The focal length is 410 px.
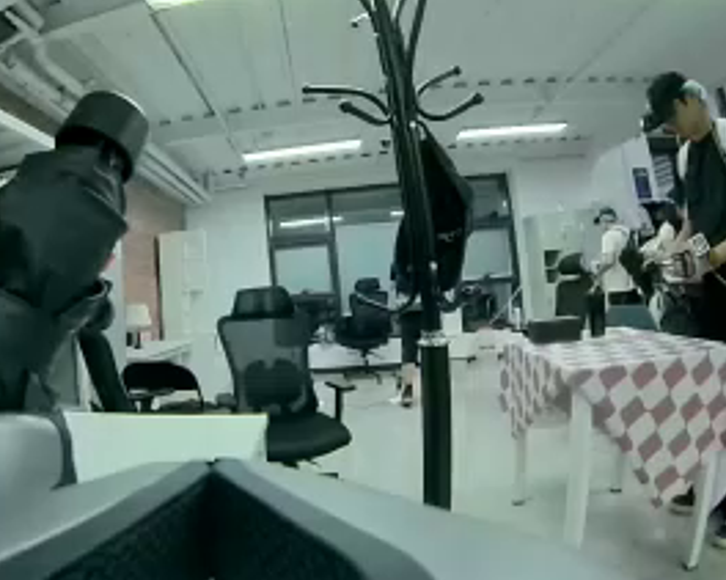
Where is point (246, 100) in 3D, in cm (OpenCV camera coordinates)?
(-100.9, -178.1, 353.1)

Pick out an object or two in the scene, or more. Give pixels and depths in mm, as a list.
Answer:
- umbrella (20, 290): 100 mm
- coat rack (411, 158): 727 mm

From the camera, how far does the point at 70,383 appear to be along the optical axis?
1653 millimetres

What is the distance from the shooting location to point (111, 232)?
0.454ft

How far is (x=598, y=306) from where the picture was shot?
1.86 m

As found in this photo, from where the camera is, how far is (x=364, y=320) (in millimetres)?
5104

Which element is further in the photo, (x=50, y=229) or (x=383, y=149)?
(x=383, y=149)

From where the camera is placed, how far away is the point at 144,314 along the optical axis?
299.2 centimetres

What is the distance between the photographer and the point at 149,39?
7.588ft

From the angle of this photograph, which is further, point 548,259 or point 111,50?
point 548,259

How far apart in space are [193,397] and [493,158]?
4.92 m

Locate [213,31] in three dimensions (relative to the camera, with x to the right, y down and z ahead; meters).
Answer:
(-0.931, -1.803, 2.427)

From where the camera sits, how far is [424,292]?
0.74 meters

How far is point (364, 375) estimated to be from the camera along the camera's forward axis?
5105mm

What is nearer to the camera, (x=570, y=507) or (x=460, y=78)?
(x=570, y=507)

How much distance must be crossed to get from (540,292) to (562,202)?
1248mm

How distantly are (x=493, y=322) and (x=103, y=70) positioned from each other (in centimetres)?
511.2

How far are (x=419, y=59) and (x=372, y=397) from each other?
311.5cm
